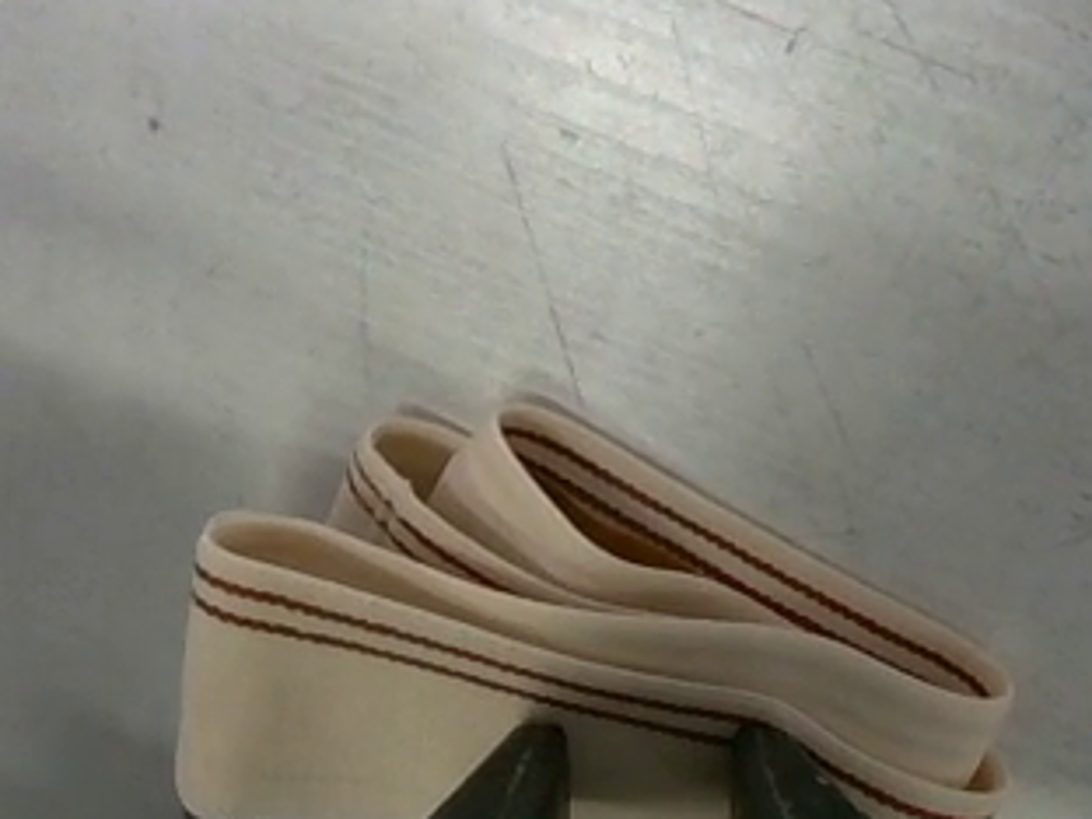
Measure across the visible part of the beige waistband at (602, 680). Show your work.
Physical size: about 9.0 cm
Edge pixels: (196, 555), (999, 803)
Size in the image = sqrt((999 - 196)^2 + (803 - 555)^2) = 840 px
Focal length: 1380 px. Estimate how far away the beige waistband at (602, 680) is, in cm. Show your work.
Distance = focal length * physical size / size in the image = 1380 * 9.0 / 840 = 14.8 cm
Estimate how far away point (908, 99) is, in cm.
11.9
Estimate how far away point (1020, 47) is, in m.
0.11
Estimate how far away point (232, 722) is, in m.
0.16
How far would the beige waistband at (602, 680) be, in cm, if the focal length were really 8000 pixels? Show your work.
Distance = focal length * physical size / size in the image = 8000 * 9.0 / 840 = 85.7 cm
